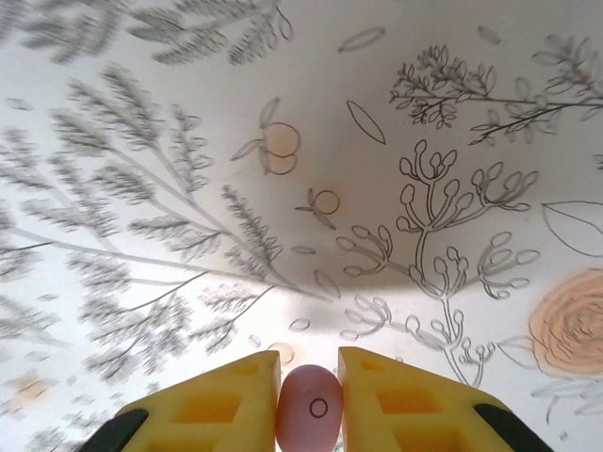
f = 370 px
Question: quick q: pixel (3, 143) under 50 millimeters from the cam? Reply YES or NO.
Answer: NO

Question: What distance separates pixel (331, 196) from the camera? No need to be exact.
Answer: 99 millimeters

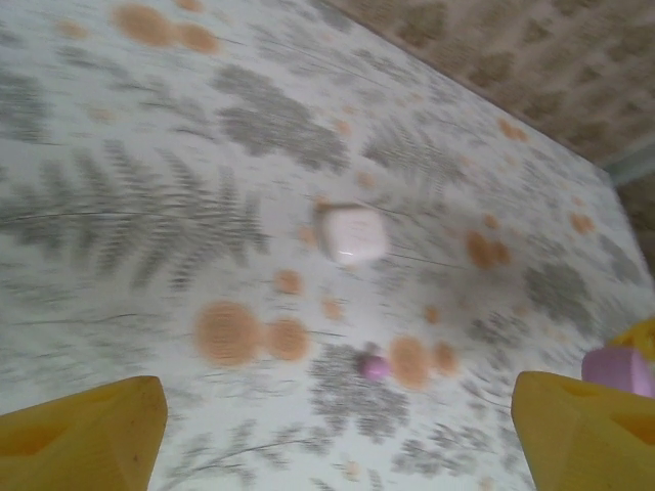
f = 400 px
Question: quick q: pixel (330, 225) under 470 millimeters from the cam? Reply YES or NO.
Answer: YES

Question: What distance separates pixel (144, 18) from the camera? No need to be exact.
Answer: 301 millimeters

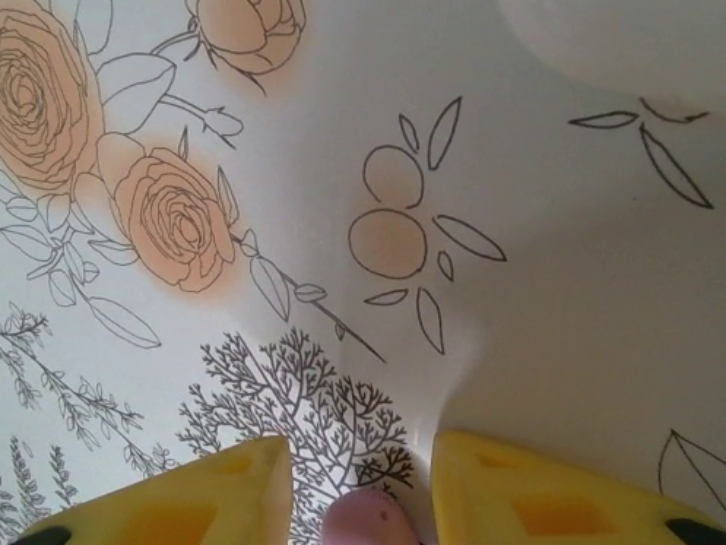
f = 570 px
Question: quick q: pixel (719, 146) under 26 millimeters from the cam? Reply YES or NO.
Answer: NO

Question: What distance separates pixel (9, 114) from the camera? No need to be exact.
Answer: 114 millimeters

